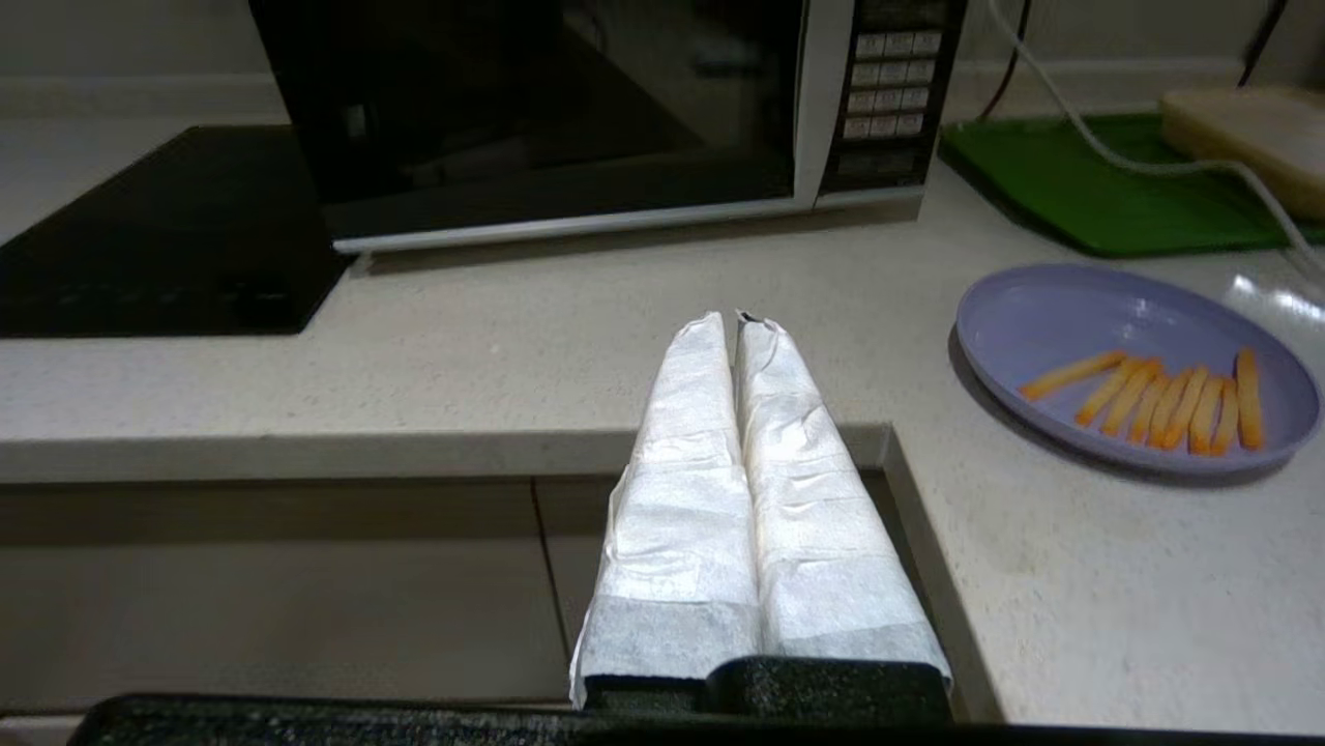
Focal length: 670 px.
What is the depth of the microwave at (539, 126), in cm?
49.7
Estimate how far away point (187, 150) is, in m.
0.72
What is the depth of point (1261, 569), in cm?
31.7
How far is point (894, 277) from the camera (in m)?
0.52
